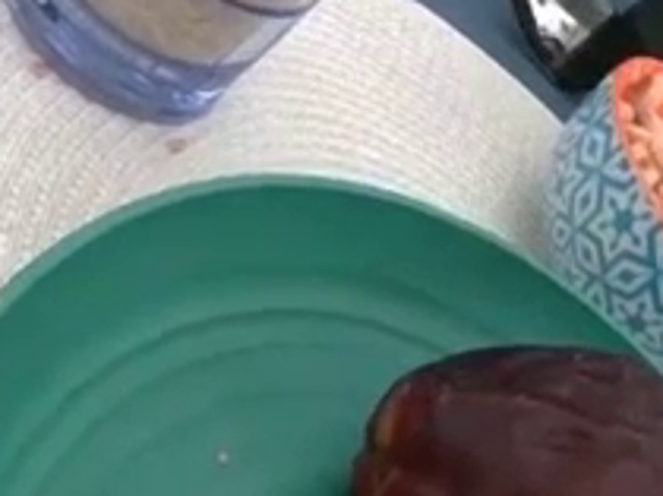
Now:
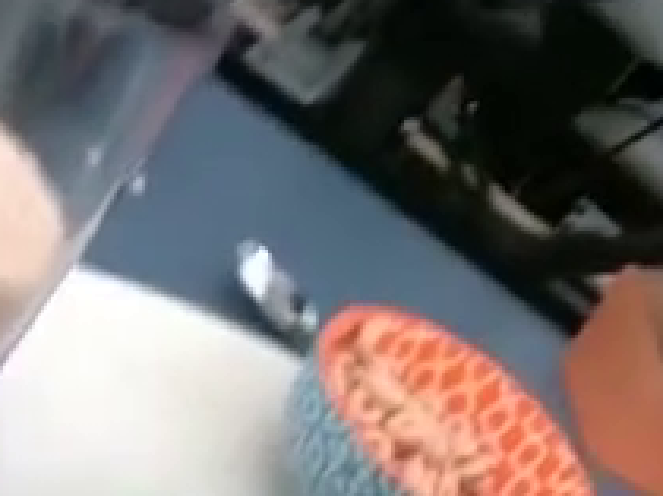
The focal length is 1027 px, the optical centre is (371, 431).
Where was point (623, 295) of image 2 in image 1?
out of view
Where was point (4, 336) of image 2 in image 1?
out of view
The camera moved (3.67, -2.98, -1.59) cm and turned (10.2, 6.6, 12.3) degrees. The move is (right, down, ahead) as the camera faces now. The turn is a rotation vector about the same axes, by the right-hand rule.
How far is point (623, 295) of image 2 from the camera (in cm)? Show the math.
In image 1: out of view, so can't triangulate
Estimated depth ≈ 59.8 cm
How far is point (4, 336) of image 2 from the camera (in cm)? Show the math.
In image 1: out of view, so can't triangulate
Estimated depth ≈ 25.6 cm
